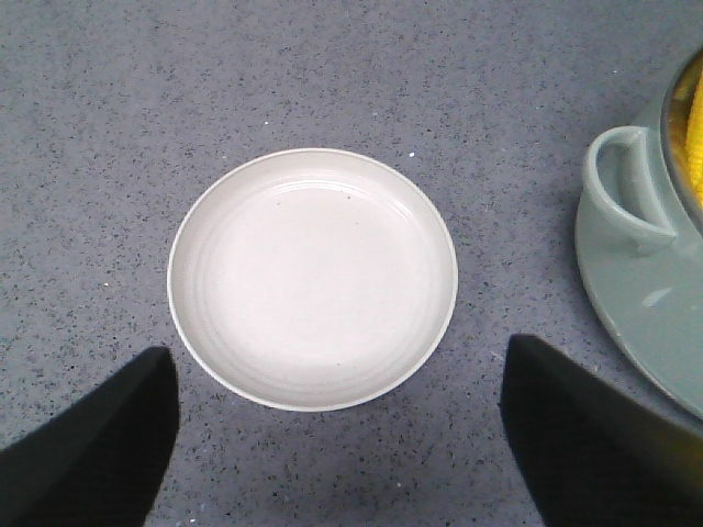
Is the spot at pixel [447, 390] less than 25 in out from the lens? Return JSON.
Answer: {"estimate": true}
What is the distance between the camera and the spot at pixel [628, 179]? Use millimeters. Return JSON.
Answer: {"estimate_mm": 308}
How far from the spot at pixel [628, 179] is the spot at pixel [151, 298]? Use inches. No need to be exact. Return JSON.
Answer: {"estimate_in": 12}
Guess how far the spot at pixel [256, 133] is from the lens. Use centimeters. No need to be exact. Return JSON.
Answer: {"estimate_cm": 46}
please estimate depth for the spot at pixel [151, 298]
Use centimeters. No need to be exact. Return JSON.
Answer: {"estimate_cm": 38}
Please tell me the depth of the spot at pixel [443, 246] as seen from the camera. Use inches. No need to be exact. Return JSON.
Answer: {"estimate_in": 15}
